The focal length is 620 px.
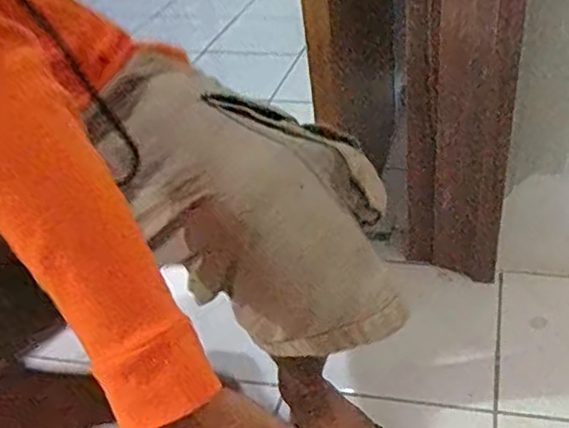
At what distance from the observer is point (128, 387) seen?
0.407 m

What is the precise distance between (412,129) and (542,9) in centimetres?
26.6

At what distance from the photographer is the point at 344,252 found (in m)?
0.478

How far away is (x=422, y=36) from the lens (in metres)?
0.844

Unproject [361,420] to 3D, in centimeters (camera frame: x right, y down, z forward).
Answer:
(9.5, 25.6, 74.9)

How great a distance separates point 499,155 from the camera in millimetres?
919

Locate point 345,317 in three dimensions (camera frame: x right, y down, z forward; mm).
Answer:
(50, 84, 499)

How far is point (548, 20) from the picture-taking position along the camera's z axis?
762mm

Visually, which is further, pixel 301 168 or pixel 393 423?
pixel 393 423

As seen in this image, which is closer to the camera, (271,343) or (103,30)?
(271,343)

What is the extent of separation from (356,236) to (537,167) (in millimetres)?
549

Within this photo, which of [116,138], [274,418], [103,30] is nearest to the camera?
[274,418]

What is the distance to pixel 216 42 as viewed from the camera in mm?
2113

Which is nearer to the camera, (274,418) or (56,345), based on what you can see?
(274,418)

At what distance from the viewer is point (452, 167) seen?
3.176 feet

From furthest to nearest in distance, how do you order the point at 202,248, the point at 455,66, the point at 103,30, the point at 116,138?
1. the point at 455,66
2. the point at 103,30
3. the point at 116,138
4. the point at 202,248

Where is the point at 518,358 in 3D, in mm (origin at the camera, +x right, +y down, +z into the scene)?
(351, 215, 883)

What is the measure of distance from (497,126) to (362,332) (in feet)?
1.678

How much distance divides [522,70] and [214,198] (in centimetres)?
52.4

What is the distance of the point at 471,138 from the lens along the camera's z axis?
3.038 ft

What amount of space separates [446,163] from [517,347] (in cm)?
30.5

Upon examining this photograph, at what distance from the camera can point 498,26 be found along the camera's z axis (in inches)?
31.26

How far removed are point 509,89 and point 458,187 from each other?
0.198 meters
